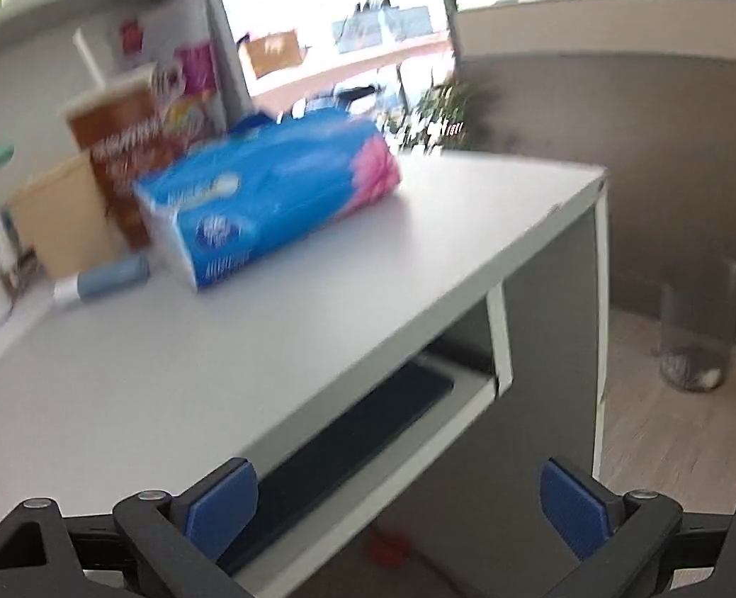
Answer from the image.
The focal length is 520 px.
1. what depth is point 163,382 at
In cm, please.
Its depth is about 22.1 centimetres.
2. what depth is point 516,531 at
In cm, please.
Its depth is about 61.2 centimetres.
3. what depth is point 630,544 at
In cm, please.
Its depth is about 7.1 centimetres.
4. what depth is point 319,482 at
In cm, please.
Its depth is about 26.9 centimetres.
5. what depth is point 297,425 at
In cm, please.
Its depth is about 18.7 centimetres.
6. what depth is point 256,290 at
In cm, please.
Its depth is about 27.4 centimetres.
